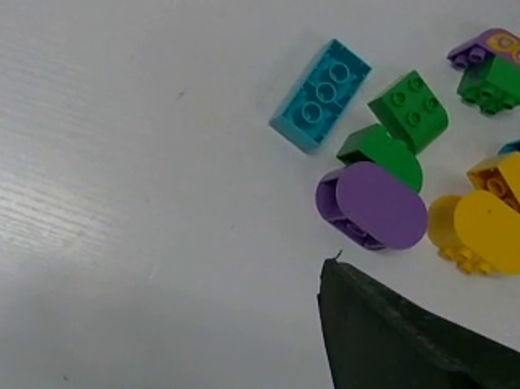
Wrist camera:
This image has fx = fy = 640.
Measured sideways from the fingers, the position of the purple lego near x=360, y=197 is five inches right.
In the left-right direction, the green brick near x=407, y=108 is displaced from the claw by six inches right.
Counting only the direction the gripper points, the purple lego near x=360, y=197 is ahead of the jaw tips by six inches.
